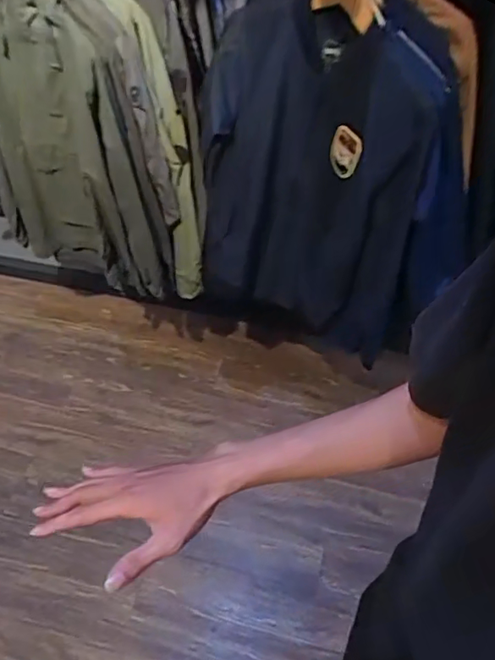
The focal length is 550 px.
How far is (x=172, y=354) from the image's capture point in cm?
187.9

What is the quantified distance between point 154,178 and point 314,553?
3.438 feet

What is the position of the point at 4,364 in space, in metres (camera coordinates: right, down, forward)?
(-0.827, 0.117, 1.858)

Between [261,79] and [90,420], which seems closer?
[261,79]

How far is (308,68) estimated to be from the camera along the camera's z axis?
1029mm

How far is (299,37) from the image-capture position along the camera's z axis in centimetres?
99.7

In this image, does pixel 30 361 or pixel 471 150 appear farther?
pixel 30 361

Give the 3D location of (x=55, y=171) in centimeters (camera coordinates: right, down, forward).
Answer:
(-47.6, -39.2, 137.0)

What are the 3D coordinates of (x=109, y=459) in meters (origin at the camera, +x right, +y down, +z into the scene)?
(-0.419, 0.394, 1.652)

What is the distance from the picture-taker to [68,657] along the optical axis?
1.33 metres

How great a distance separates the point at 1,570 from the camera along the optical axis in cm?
143.7

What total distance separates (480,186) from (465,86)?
224 mm

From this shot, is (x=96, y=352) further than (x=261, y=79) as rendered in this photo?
Yes

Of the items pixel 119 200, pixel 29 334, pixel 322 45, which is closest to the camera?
pixel 322 45

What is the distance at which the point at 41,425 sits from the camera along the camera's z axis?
5.645ft

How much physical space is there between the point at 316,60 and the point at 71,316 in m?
1.28

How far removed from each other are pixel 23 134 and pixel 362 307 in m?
0.86

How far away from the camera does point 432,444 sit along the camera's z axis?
50.4 cm

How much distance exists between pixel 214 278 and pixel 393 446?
0.86m

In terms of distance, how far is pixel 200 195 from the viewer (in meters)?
1.33

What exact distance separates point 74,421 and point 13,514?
324 millimetres

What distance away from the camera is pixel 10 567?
56.80 inches

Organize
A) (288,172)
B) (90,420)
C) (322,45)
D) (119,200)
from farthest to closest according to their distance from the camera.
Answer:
1. (90,420)
2. (119,200)
3. (288,172)
4. (322,45)
